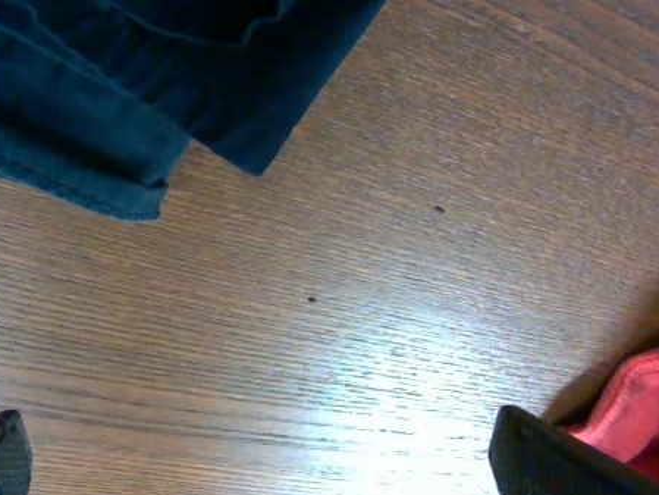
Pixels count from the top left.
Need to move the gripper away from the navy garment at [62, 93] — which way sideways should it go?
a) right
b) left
a

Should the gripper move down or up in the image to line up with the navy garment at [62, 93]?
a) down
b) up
b

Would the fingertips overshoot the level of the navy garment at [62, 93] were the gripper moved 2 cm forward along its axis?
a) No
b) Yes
a

